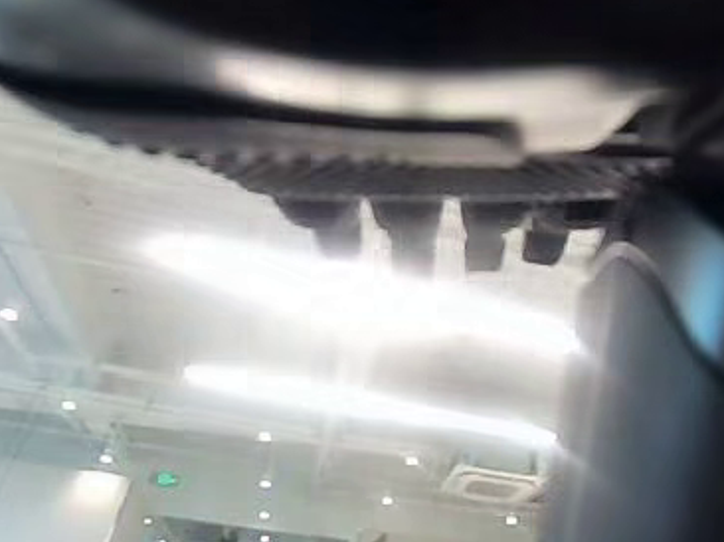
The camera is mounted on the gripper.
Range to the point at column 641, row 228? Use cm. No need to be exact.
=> 6 cm
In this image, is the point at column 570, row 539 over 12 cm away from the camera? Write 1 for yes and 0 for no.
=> 0
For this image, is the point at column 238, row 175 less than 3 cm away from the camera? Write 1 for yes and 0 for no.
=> 0
